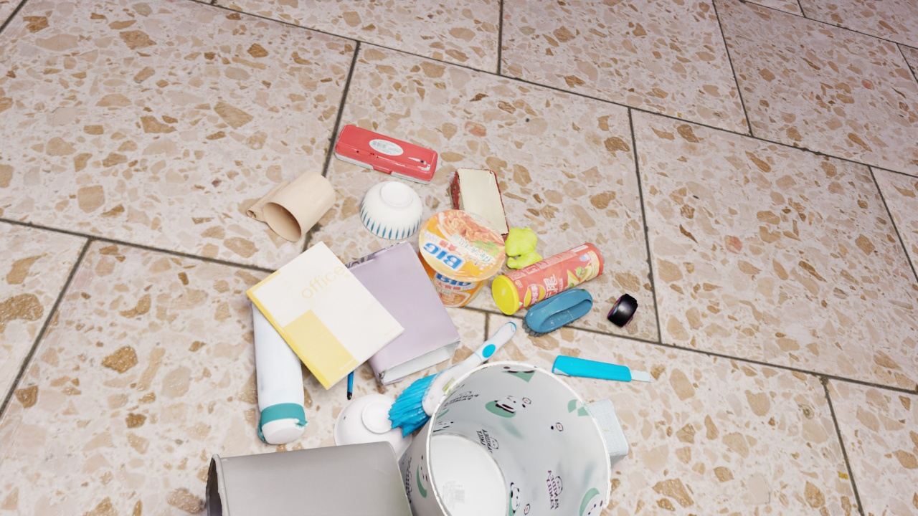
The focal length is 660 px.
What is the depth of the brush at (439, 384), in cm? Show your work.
Opposite edges: (401, 431), (512, 321)
True size parallel to the image plane ≈ 24.5 cm
Apparent size = √((512 - 401)² + (431 - 321)²) = 156 px
Depth = focal length · true size / apparent size = 660 · 24.5 / 156 = 103.7 cm
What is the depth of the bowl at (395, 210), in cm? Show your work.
Opposite edges: (360, 210), (423, 210)
True size parallel to the image plane ≈ 11.6 cm
Apparent size = 423 - 360 = 63 px
Depth = focal length · true size / apparent size = 660 · 11.6 / 63 = 121.5 cm
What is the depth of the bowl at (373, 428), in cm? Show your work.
Opposite edges: (334, 437), (412, 438)
True size parallel to the image plane ≈ 11.4 cm
Apparent size = √((412 - 334)² + (438 - 437)²) = 78 px
Depth = focal length · true size / apparent size = 660 · 11.4 / 78 = 96.5 cm
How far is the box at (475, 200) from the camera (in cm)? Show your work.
Opposite edges: (486, 169), (503, 240)
True size parallel to the image plane ≈ 13.8 cm
Apparent size = √((503 - 486)² + (240 - 169)²) = 73 px
Depth = focal length · true size / apparent size = 660 · 13.8 / 73 = 124.8 cm
